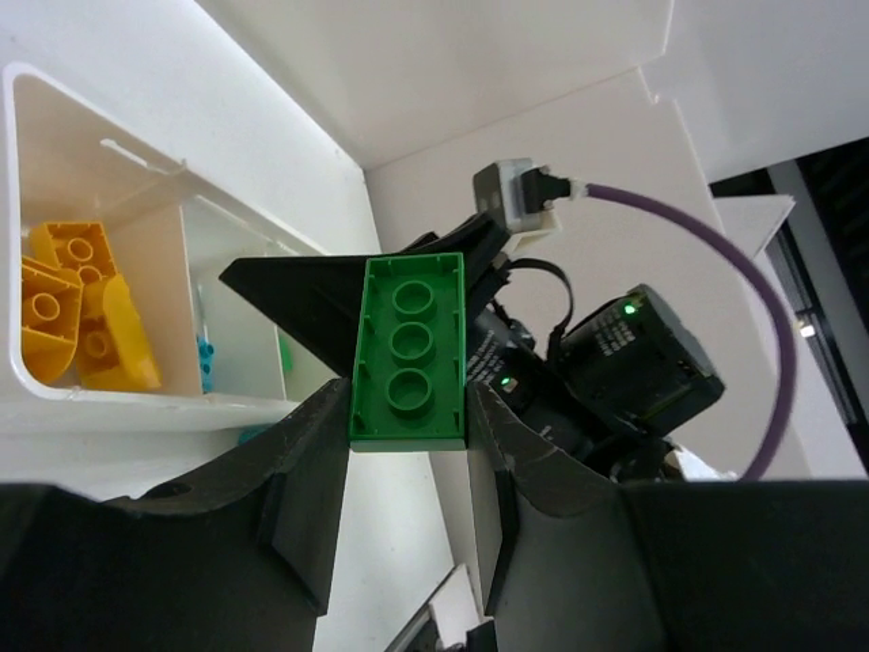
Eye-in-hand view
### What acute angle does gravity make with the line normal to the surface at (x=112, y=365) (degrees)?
87

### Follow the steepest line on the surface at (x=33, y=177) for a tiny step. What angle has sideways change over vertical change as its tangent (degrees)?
6

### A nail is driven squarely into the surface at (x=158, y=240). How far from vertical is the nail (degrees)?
88

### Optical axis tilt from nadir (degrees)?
76

